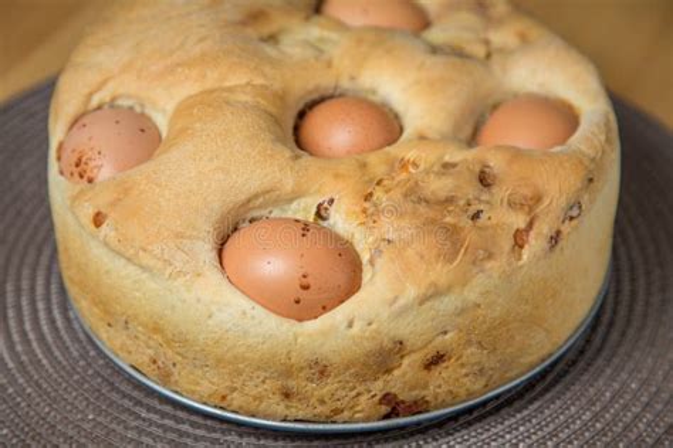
Estimate the brown egg at (x=293, y=267)'s real width, not how big it looks in the image. Measure in centimeters.
3.6 cm
How long is the brown egg at (x=293, y=267) (centimeters)?
5.3 cm
